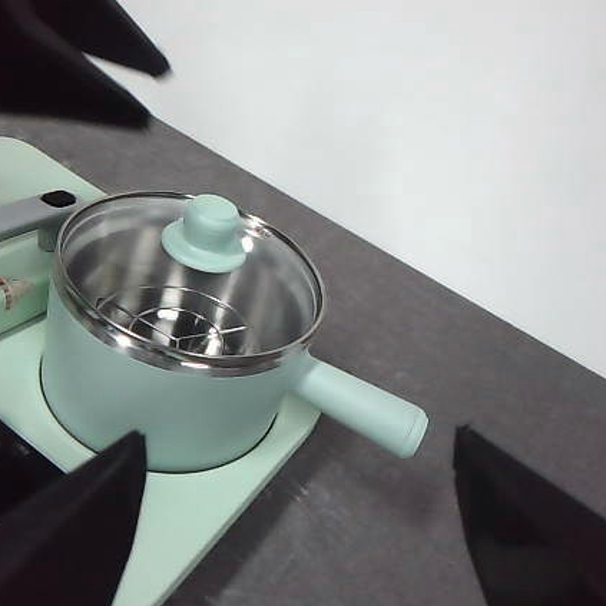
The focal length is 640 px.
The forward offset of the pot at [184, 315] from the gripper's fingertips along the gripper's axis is 29 centimetres.
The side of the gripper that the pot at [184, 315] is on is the left.
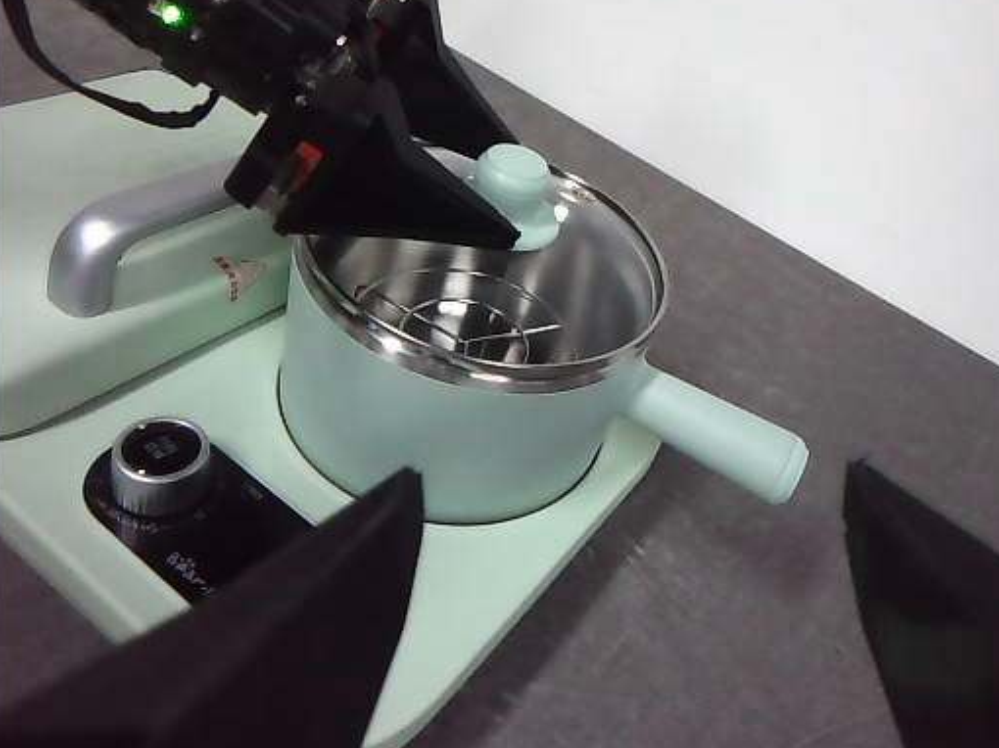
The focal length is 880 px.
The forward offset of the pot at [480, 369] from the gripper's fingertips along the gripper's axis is 18 centimetres.
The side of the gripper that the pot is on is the left.
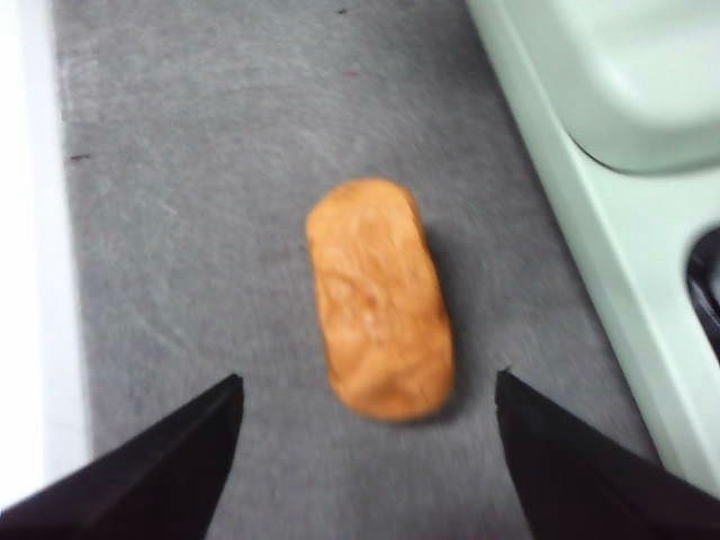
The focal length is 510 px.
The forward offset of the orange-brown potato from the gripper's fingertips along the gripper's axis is 6 centimetres.
